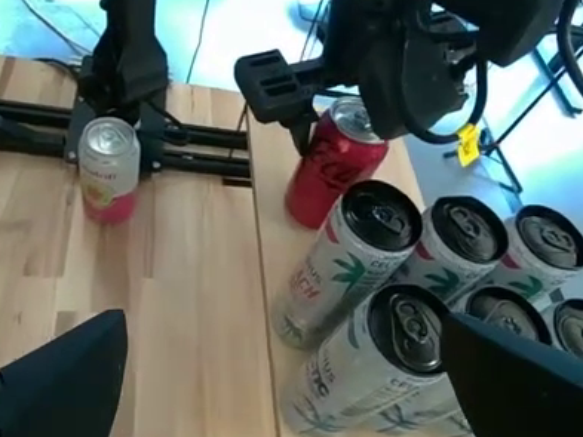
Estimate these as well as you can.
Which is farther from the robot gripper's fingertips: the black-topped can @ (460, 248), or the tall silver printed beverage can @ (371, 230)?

black-topped can

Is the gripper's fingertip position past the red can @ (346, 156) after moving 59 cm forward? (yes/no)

yes

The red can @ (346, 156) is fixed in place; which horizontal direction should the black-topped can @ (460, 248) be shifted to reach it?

left

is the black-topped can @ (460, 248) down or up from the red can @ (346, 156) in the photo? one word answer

down

